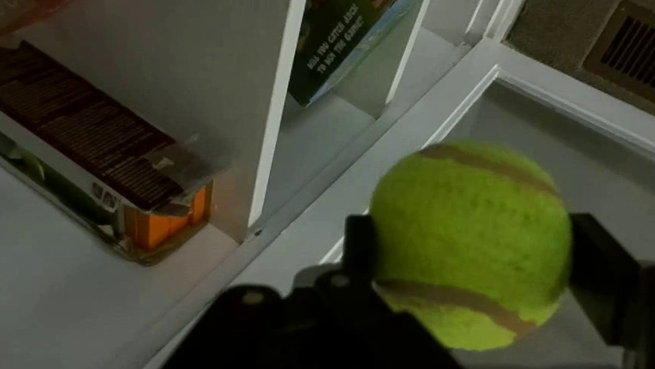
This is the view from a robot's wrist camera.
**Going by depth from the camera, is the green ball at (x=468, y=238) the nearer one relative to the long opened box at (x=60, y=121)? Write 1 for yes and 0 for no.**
1

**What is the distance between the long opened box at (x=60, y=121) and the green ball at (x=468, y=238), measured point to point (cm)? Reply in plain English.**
The distance separating the long opened box at (x=60, y=121) and the green ball at (x=468, y=238) is roughly 45.7 centimeters.

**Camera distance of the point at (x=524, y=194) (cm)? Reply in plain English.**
The camera sees the point at (x=524, y=194) at a depth of 14.4 centimeters.

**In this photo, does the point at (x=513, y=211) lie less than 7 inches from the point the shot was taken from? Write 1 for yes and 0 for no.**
1

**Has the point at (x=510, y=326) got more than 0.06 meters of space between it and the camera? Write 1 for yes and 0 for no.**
1

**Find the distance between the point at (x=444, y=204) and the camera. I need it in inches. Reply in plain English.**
The point at (x=444, y=204) lies at roughly 5.6 inches from the camera.

